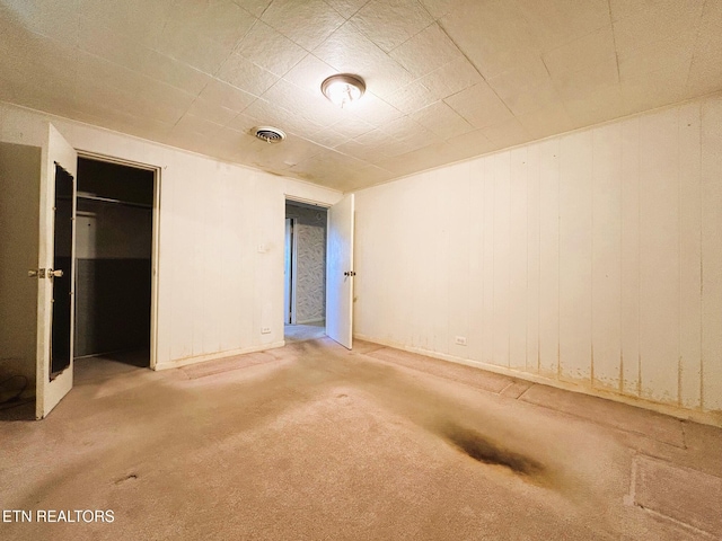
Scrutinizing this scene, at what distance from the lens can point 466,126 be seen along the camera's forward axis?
2562 mm

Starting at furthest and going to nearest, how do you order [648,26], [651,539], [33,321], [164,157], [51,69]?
1. [164,157]
2. [33,321]
3. [51,69]
4. [648,26]
5. [651,539]

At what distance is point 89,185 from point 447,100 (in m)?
4.34

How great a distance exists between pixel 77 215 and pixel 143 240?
0.69 metres

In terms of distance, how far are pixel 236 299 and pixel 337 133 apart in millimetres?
2326

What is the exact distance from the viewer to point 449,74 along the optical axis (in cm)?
188

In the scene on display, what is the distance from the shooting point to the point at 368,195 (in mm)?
4500

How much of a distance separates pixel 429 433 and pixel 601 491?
0.88 metres

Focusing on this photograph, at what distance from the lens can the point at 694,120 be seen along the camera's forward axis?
2.11m

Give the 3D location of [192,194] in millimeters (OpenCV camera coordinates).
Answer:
(-1937, -874, 3227)

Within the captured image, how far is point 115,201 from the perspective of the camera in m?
3.58

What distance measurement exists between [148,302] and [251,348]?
166 centimetres

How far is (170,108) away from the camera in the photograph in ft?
7.59

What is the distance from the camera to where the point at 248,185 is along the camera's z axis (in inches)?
144

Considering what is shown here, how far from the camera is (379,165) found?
355 cm

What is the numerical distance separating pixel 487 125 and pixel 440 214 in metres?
1.21

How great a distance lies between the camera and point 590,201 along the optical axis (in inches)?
99.6

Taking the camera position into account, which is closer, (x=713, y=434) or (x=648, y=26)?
(x=648, y=26)

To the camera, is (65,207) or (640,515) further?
(65,207)

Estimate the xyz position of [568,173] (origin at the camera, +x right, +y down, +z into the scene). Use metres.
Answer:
(1.95, -0.92, 2.65)

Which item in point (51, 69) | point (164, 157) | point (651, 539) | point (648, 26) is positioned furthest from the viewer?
point (164, 157)

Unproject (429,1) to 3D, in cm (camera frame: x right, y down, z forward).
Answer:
(33, -131, 137)

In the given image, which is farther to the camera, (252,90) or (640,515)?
(252,90)
